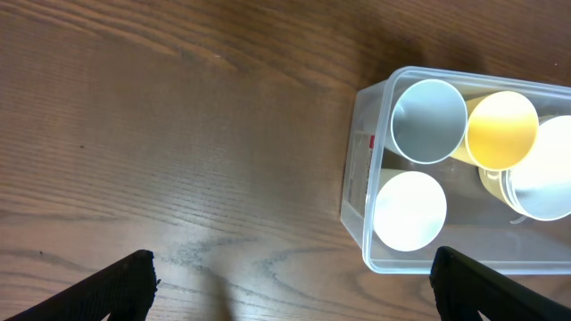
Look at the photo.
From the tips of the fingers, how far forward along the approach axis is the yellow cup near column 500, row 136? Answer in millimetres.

about 206mm

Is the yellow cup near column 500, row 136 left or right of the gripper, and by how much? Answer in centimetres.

right 22.0cm

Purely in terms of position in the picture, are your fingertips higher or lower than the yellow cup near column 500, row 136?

lower

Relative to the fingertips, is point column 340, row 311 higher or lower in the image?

lower

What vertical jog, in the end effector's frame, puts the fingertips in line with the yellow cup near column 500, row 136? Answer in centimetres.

down 3.6cm

